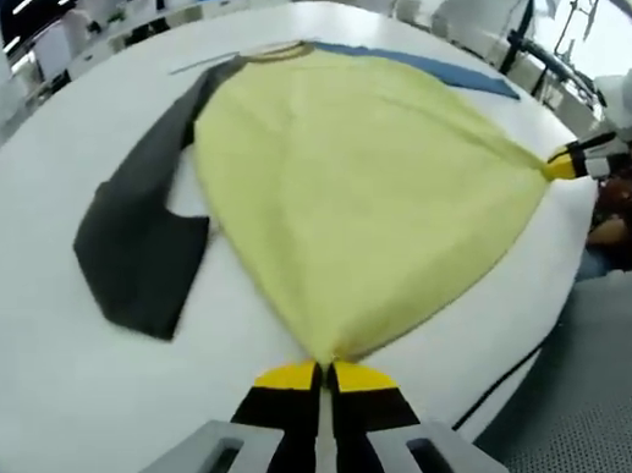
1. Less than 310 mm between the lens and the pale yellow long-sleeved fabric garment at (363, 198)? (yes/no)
Yes.
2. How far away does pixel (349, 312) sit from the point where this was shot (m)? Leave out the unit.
0.132
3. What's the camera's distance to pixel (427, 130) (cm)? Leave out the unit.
23.5
